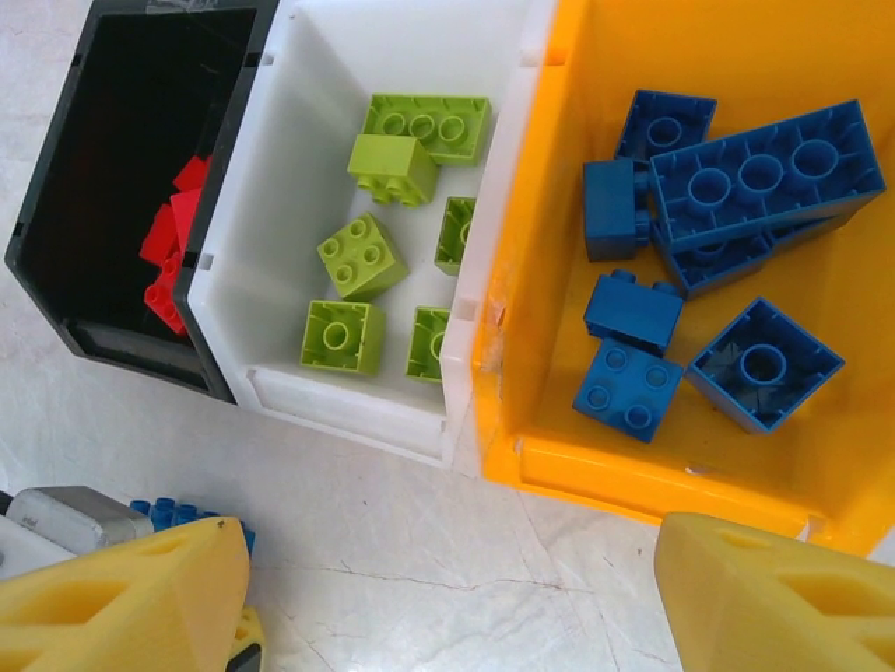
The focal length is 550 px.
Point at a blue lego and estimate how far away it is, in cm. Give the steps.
Position in the image: (762, 364)
Edge pixels: (724, 329), (799, 404)
Span in pixels = √((799 - 724)² + (404 - 329)²) = 106 px
Real span ≈ 3.2 cm
Depth = focal length · real span / span in pixels = 550 · 3.2 / 106 = 16.6 cm
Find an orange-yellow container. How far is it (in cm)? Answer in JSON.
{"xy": [775, 59], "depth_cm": 18.5}
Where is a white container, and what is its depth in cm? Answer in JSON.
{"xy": [333, 52], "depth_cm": 24.5}
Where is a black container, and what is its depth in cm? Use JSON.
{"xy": [160, 77], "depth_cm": 29.6}
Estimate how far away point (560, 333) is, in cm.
24.0
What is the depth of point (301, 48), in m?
0.235
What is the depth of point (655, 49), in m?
0.195
